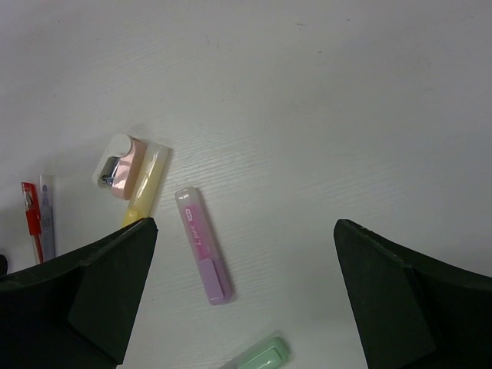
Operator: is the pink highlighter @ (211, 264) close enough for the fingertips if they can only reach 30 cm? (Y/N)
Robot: Y.
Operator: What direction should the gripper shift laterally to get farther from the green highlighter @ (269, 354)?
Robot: Left.
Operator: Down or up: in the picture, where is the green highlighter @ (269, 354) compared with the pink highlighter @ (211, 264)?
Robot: Down.
